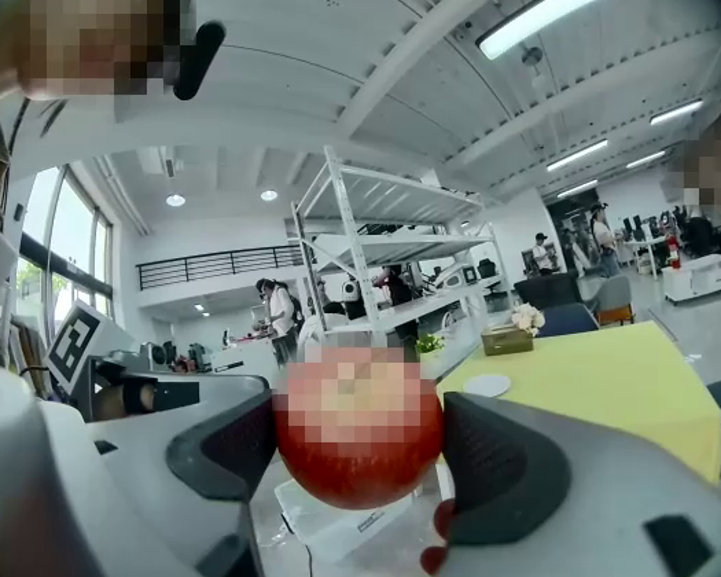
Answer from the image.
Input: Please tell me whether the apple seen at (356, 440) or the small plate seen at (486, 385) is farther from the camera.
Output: small plate
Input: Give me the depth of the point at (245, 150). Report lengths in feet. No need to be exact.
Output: 14
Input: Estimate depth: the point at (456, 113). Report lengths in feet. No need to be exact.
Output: 6
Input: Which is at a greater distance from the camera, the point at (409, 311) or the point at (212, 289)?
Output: point at (212, 289)
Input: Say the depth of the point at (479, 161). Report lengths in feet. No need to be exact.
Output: 10
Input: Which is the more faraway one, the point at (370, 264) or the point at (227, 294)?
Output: point at (227, 294)
